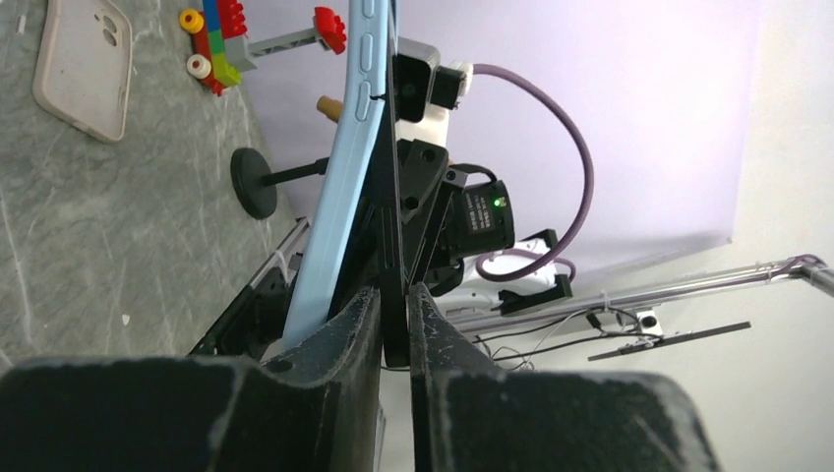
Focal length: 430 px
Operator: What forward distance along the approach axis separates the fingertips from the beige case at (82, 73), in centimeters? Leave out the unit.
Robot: 26.5
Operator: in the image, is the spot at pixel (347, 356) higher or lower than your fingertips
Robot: lower
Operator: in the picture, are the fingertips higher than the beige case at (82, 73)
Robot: no
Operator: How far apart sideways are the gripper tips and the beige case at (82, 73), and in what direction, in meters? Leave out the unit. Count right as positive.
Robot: -0.293
